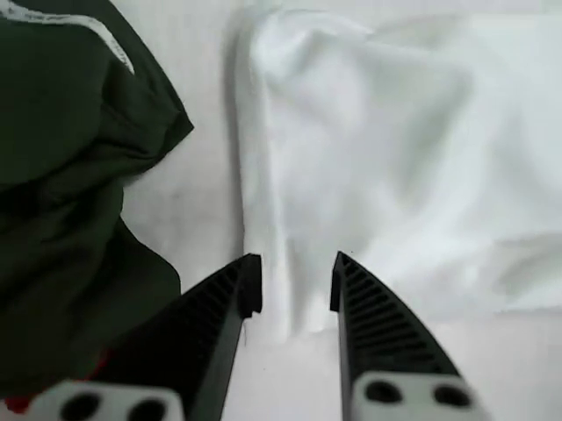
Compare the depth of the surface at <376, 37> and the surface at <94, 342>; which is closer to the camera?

surface at <94, 342>

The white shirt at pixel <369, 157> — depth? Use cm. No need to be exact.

18

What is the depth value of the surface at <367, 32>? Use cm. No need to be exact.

18

